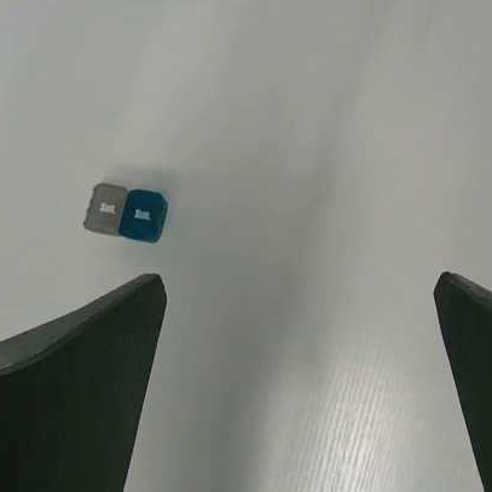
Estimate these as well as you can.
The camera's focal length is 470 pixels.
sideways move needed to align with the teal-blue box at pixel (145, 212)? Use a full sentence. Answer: Centering the tool tip on the teal-blue box at pixel (145, 212) calls for a sideways translation of 12.2 centimeters to the left.
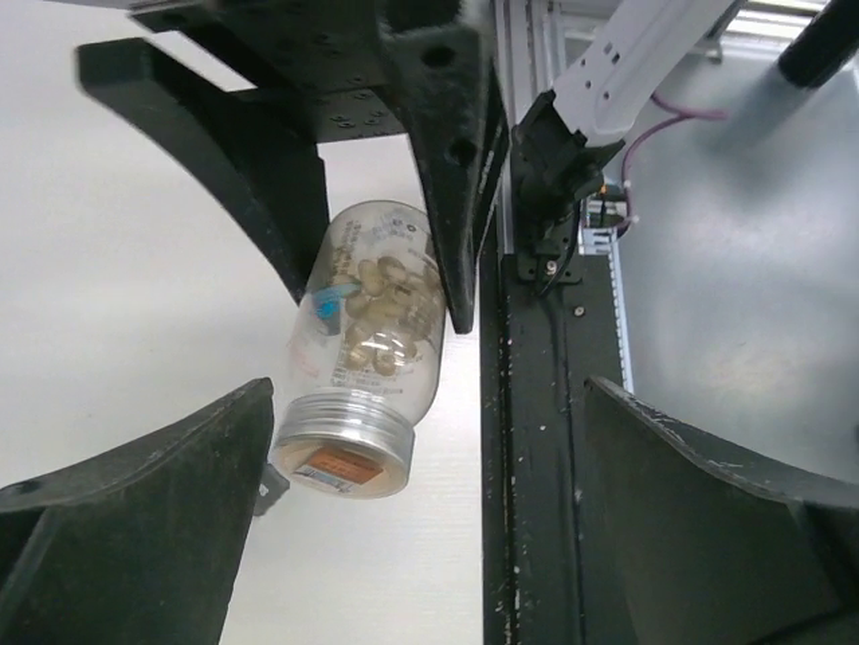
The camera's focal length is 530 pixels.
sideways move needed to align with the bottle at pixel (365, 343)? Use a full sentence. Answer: Centering the tool tip on the bottle at pixel (365, 343) calls for a sideways translation of 1.8 centimeters to the left.
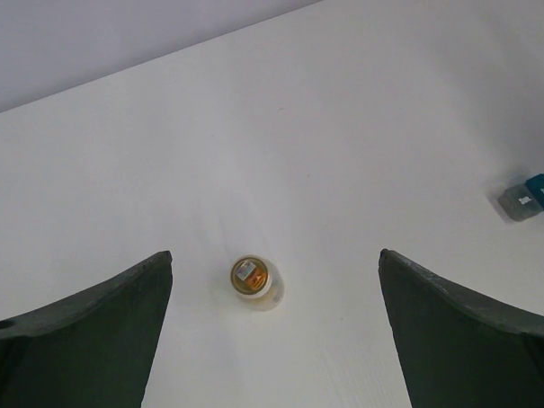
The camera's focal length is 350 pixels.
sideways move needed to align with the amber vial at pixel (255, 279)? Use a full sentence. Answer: Centering the tool tip on the amber vial at pixel (255, 279) calls for a sideways translation of 2.0 centimeters to the left.
